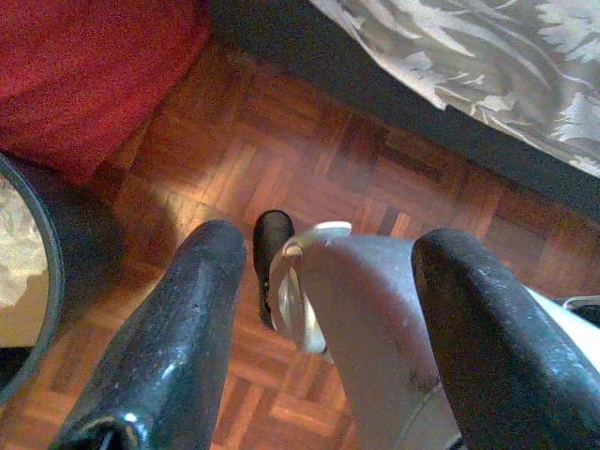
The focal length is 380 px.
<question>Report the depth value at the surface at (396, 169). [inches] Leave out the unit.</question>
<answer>26.8</answer>
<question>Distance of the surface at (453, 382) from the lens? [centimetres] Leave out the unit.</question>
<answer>8.1</answer>
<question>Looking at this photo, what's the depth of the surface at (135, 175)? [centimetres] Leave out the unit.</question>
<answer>62.4</answer>
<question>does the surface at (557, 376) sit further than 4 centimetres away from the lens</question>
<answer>yes</answer>
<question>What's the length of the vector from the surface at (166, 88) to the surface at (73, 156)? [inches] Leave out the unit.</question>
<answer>6.7</answer>
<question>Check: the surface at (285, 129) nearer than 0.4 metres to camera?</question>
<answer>no</answer>
